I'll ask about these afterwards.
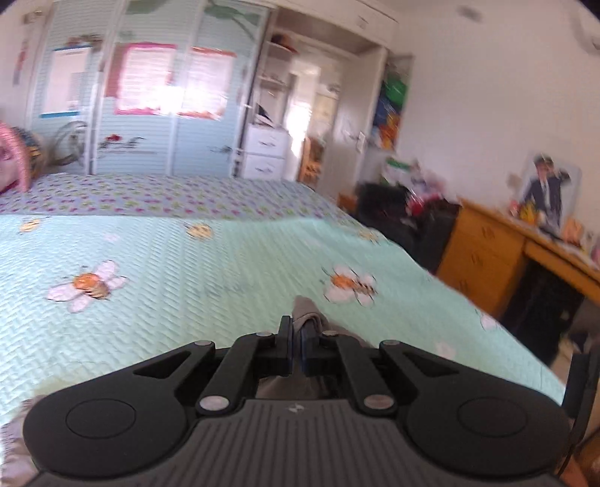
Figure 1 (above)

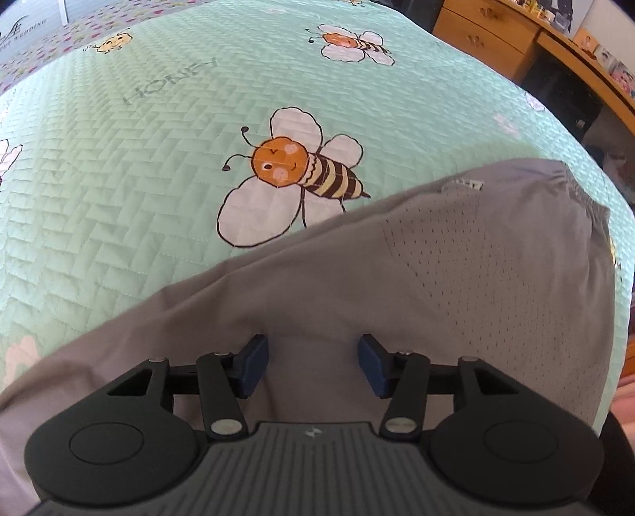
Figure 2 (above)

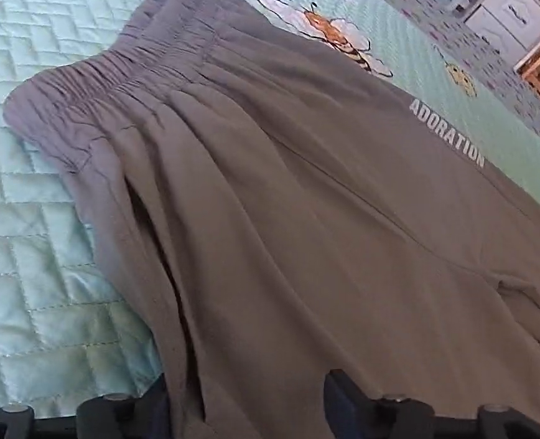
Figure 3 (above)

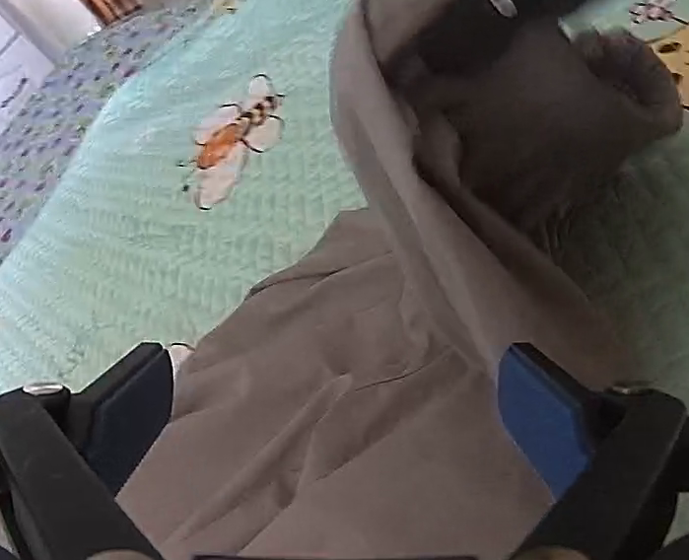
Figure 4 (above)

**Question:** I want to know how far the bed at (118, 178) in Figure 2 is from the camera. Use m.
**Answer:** 0.18

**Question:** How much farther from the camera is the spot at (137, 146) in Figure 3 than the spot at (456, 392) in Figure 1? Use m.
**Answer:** 0.12

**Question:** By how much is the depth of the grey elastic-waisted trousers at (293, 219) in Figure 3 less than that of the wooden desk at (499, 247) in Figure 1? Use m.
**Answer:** 0.88

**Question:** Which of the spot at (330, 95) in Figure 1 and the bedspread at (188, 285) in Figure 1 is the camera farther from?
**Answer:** spot at (330, 95) in Figure 1

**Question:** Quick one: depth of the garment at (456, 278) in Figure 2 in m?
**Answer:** 0.17

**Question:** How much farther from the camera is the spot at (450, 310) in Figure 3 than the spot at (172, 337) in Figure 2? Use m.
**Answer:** 0.12

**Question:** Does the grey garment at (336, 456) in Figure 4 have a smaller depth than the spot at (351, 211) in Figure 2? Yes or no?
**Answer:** no

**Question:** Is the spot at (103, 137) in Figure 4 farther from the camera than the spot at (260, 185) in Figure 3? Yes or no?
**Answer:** yes

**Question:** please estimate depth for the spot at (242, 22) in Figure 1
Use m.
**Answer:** 1.82

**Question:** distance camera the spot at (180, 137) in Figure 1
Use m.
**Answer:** 2.08

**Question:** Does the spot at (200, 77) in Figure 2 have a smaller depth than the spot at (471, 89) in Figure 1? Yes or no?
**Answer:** yes

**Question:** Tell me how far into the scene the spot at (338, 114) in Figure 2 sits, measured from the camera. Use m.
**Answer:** 0.25

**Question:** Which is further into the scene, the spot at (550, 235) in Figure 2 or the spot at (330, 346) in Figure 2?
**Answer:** spot at (550, 235) in Figure 2

